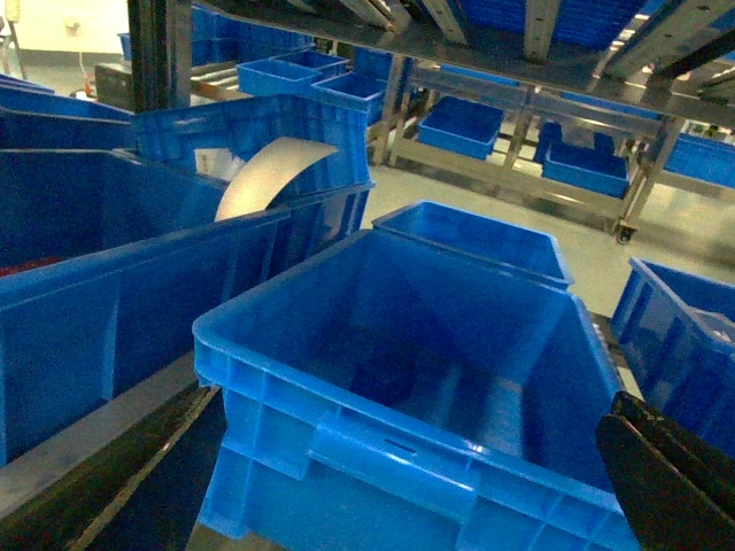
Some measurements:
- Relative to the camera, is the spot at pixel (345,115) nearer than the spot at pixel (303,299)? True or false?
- false
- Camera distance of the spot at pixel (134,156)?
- 77.0 cm
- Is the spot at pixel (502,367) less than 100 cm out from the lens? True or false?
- true
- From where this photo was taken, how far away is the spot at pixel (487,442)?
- 55.1 cm
